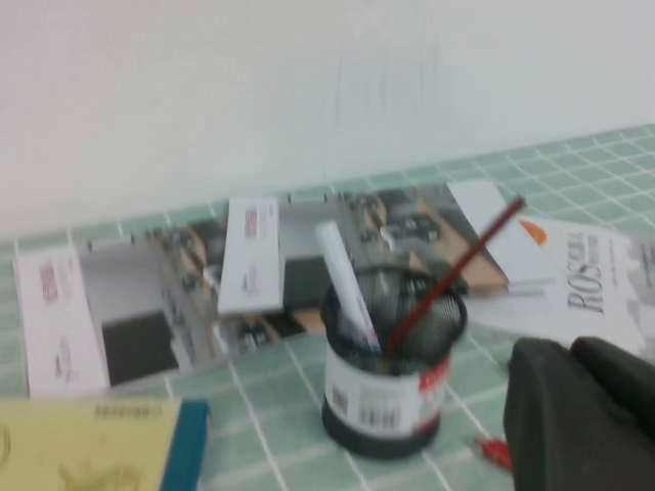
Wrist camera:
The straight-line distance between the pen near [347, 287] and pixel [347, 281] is 4 millimetres.
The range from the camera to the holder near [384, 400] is 401 millimetres.
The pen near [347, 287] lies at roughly 412 millimetres from the camera.
